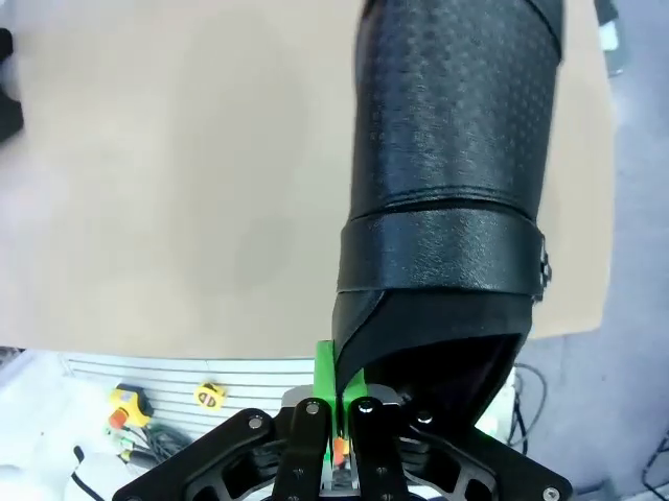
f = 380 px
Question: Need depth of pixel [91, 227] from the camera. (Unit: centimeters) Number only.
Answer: 42.2

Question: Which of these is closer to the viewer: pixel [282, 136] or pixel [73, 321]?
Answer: pixel [282, 136]

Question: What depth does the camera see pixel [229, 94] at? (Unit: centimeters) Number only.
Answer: 32.6

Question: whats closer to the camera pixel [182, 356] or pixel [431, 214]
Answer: pixel [431, 214]

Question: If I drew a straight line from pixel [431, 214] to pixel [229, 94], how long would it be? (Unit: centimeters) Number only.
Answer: 30.1

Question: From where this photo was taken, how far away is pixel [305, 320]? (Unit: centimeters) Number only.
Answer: 41.0

